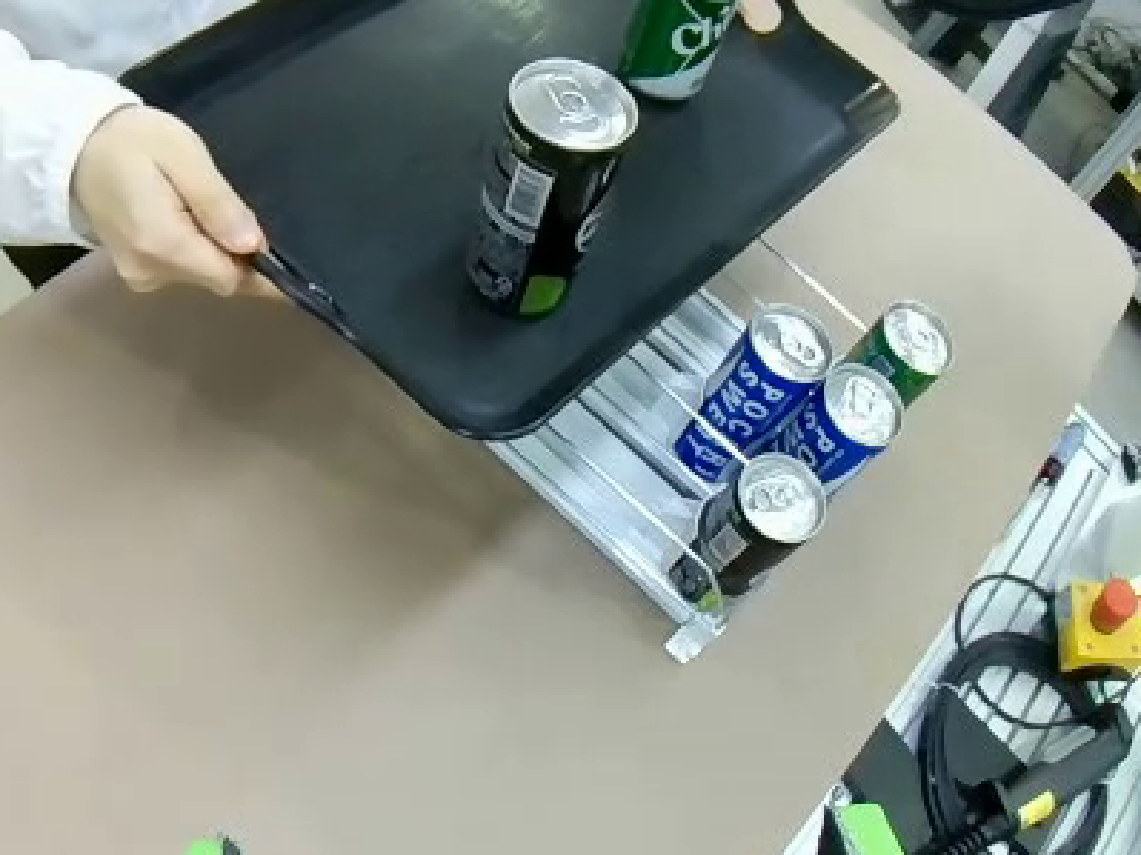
What's the Pepsi can near (782,356)'s width? Measure in m. No need to be exact.
=> 0.04m
When you look at this picture and think about how far things are from the camera, which would you say is nearer, the rack near (599,461) or the tray?
[A] the rack [B] the tray
=> B
In the actual world, the Pepsi can near (782,356) is how far from the rack near (599,461)?
[A] 0.27m [B] 0.49m [C] 0.08m [D] 0.15m
=> D
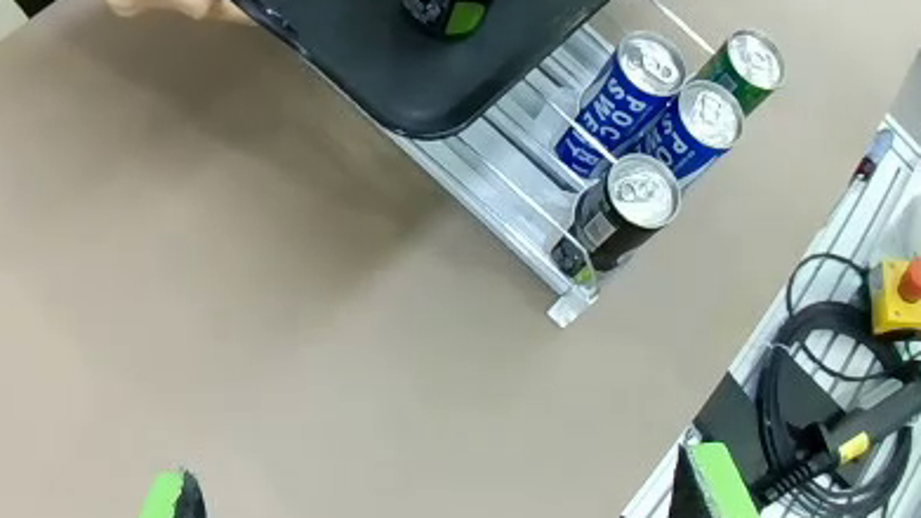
When you look at this picture and think about how far things are from the camera, which would you say is nearer, the Pepsi can near (639,78) or the rack near (502,173)?
[A] the rack [B] the Pepsi can
=> B
In the actual world, the Pepsi can near (639,78) is how far from the rack near (502,173)?
[A] 0.15m [B] 1.24m [C] 0.30m [D] 0.61m
=> A
